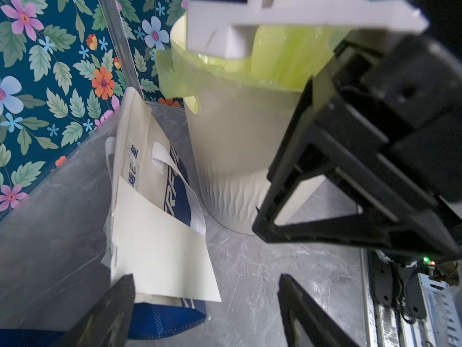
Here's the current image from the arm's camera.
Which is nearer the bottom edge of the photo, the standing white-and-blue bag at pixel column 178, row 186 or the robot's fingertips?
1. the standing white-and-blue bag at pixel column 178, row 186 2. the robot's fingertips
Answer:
2. the robot's fingertips
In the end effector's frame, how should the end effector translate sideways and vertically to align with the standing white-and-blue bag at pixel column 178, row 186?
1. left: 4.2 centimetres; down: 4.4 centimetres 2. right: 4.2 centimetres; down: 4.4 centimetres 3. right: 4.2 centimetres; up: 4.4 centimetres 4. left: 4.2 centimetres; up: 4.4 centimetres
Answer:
1. left: 4.2 centimetres; down: 4.4 centimetres
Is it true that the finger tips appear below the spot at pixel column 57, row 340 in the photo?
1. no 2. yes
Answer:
1. no
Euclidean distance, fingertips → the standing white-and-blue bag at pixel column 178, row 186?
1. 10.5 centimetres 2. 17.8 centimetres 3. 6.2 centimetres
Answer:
2. 17.8 centimetres
